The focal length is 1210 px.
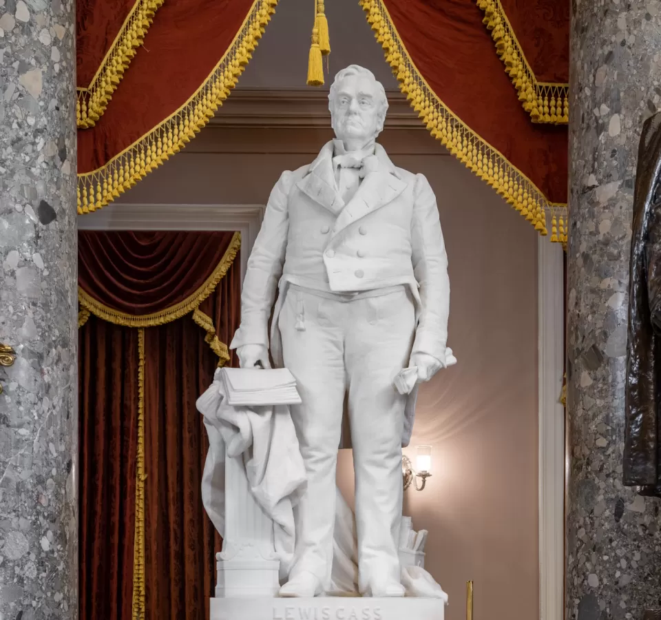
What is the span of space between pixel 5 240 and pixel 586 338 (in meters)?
2.52

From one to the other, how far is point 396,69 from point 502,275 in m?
2.42

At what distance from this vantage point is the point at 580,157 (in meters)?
5.47

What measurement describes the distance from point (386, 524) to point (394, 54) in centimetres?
251

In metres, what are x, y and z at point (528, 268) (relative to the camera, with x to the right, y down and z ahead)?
(1.32, -0.28, 8.06)

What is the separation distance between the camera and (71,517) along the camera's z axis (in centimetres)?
512

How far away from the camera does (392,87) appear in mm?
8172

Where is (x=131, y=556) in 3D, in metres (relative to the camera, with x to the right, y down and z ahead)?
(-1.26, 1.56, 7.70)

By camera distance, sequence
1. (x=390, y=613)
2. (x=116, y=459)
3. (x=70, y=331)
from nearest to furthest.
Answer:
1. (x=390, y=613)
2. (x=70, y=331)
3. (x=116, y=459)

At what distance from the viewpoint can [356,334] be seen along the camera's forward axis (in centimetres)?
471

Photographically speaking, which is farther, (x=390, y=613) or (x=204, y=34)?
(x=204, y=34)

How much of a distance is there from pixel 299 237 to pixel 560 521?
3702 millimetres

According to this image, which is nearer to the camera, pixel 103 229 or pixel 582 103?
pixel 582 103

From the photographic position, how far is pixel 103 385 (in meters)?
7.78

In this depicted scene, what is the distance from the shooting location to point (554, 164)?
6125 mm

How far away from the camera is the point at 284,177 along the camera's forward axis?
16.3ft

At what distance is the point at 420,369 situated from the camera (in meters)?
4.59

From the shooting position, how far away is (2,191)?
5.00m

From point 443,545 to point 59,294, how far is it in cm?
370

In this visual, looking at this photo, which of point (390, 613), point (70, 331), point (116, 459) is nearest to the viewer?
point (390, 613)

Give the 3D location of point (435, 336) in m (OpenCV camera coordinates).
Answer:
(0.40, 0.10, 4.67)

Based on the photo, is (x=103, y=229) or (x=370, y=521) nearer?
(x=370, y=521)

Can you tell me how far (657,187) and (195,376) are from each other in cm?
472
